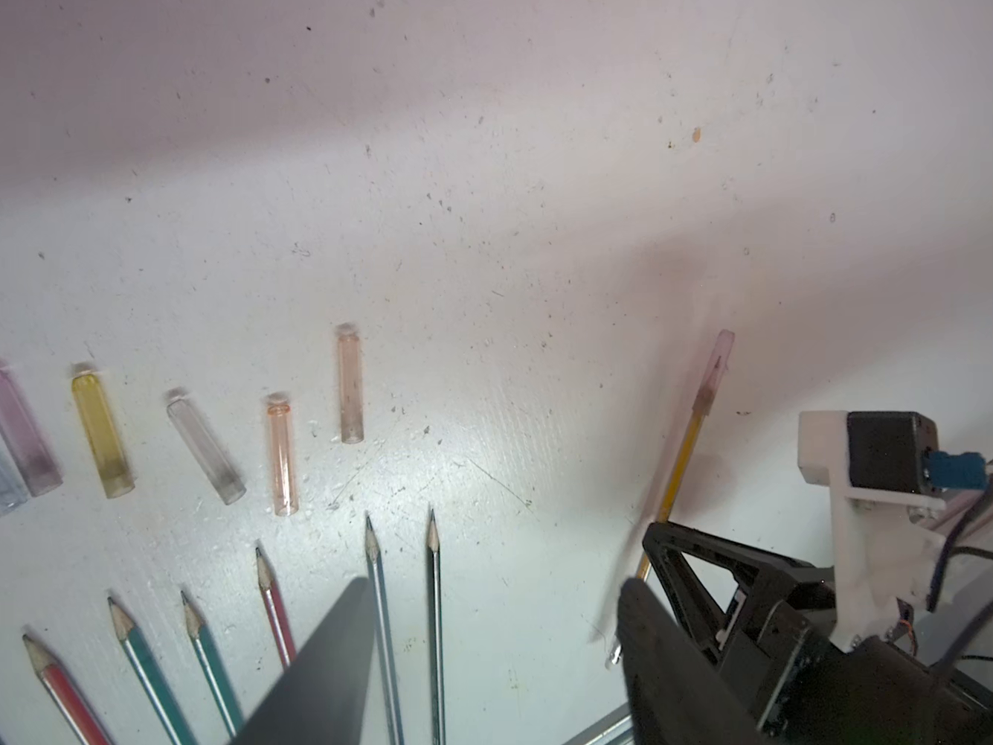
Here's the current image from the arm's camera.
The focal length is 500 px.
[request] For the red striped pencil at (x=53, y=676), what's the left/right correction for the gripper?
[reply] Left by 18.4 cm.
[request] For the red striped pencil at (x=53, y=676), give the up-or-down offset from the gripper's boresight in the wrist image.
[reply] Down by 12.8 cm.
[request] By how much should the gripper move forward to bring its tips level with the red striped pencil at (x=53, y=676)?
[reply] 6.1 cm.
